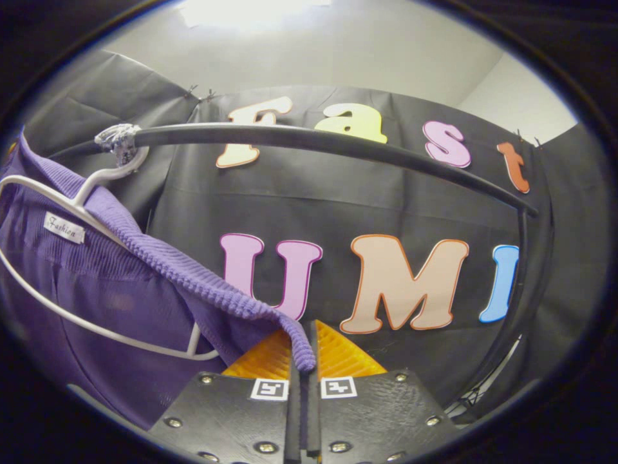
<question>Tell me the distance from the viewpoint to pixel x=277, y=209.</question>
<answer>~54.8 cm.</answer>
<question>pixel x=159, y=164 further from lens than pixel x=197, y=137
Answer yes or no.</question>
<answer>Yes.</answer>
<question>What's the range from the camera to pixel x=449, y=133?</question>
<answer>~55.5 cm.</answer>
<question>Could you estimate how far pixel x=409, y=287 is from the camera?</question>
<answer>~46.6 cm.</answer>
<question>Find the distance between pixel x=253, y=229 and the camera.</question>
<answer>~54.9 cm.</answer>
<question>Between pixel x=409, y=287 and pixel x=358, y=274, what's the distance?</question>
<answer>~14.5 cm.</answer>
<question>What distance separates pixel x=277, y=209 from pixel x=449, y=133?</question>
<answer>~71.2 cm.</answer>
